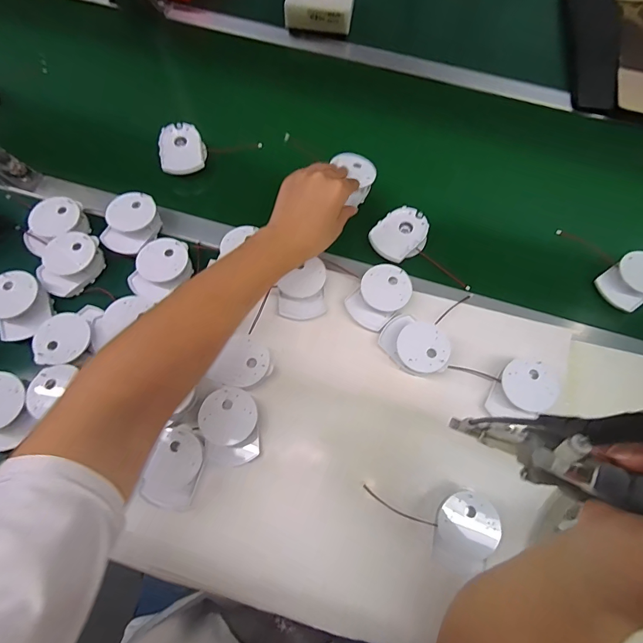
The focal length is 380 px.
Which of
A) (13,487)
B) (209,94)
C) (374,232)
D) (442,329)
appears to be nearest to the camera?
(13,487)

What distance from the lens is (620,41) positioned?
26.65 inches

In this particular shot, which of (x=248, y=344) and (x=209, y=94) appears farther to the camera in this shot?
(x=209, y=94)

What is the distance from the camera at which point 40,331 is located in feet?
1.49

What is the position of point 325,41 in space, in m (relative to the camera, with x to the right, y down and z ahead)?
(0.010, -0.535, 0.741)

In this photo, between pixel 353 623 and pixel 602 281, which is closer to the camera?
pixel 353 623

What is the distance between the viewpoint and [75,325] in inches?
18.41

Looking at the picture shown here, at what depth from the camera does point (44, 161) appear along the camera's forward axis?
0.63 meters

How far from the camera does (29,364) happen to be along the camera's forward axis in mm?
454

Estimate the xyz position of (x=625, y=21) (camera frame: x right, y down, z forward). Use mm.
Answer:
(563, -554, 699)

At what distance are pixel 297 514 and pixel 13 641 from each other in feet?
0.92

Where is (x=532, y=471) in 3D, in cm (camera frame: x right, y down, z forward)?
(12.2, 8.7, 21.0)

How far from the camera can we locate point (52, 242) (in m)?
0.50

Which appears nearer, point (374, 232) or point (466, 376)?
point (466, 376)

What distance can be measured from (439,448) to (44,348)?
47.5cm

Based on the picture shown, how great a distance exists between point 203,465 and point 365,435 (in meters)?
0.19

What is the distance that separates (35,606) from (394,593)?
0.33 meters

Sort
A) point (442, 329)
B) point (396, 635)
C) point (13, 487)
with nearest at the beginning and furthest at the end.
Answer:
point (13, 487)
point (396, 635)
point (442, 329)

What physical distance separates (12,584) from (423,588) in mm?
356

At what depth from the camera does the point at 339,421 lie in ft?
1.49

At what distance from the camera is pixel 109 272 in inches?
20.96

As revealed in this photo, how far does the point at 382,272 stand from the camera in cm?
48.1

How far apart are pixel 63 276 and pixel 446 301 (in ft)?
1.62
